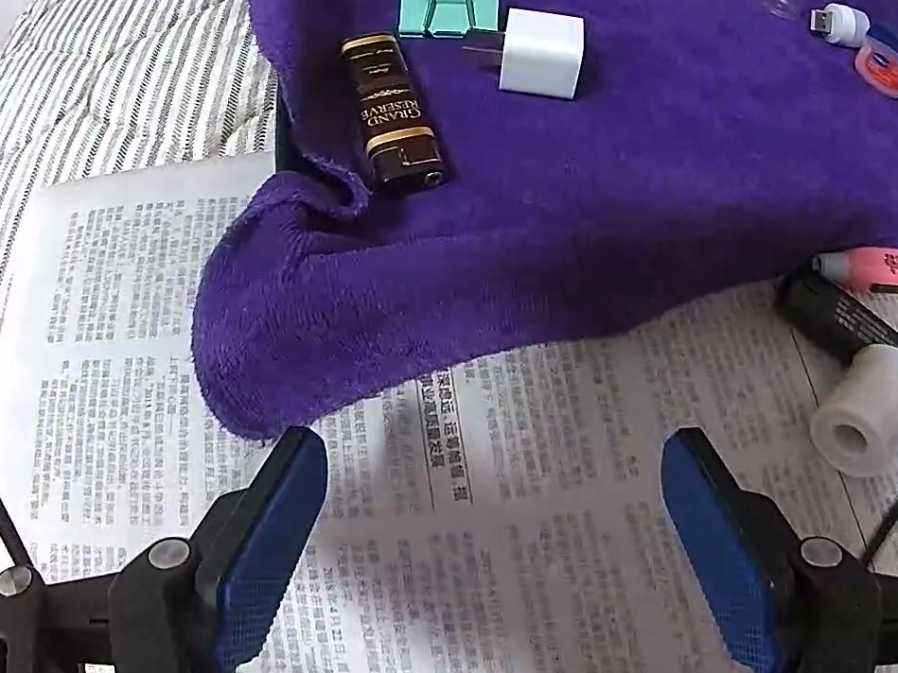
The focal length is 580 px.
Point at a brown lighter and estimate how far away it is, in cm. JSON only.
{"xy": [396, 112], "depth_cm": 19.0}
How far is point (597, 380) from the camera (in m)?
0.16
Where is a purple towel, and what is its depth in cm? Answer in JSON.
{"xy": [646, 160], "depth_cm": 20.0}
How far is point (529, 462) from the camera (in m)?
0.15
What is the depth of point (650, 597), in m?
0.13
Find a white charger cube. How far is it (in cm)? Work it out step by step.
Location: (544, 53)
Endpoints: (502, 48), (583, 60)
Span in the image = √((583 − 502)² + (60 − 48)²) = 82 px
Physical span ≈ 2.9 cm
Distance = focal length × physical span / span in the image = 580 × 2.9 / 82 = 20.5 cm
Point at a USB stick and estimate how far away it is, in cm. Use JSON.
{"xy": [837, 23], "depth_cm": 24.7}
